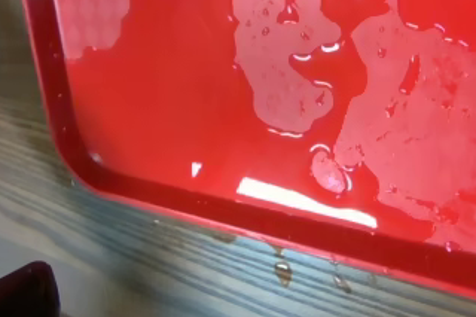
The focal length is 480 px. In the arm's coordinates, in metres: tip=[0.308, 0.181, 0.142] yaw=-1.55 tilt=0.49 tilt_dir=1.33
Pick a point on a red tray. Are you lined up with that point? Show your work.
Red tray: at (403, 61)
Going straight down, the gripper lands at: (441, 98)
Offset right in the image ≈ -0.019 m
Offset up in the image ≈ 0.015 m
Image right, in the arm's axes = (cos(yaw), sin(yaw)) = (cos(-1.55), sin(-1.55)) = (0.021, -1.000)
Image up, in the arm's axes = (-sin(yaw), cos(yaw)) = (1.000, 0.021)
Move = offset right × image right + offset up × image up = -0.019 × (0.021, -1.000) + 0.015 × (1.000, 0.021) = (0.015, 0.019) m
New position = tip + move = (0.308, 0.181) + (0.015, 0.019) = (0.323, 0.200) m
Length of the move = √(0.015² + 0.019²) = 0.024 m
Lined up (within 0.02 m)? 0.024 ≥ 0.02, so no
